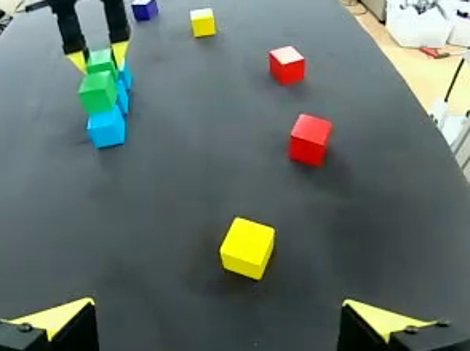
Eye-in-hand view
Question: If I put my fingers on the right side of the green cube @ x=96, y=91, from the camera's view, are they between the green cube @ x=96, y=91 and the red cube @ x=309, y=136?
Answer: yes

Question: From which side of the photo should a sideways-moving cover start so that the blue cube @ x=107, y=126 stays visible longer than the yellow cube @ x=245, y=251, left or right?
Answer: right

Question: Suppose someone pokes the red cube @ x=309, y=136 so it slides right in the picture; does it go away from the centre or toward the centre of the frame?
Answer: away from the centre

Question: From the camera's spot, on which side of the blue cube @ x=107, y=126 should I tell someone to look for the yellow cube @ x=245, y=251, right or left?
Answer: right

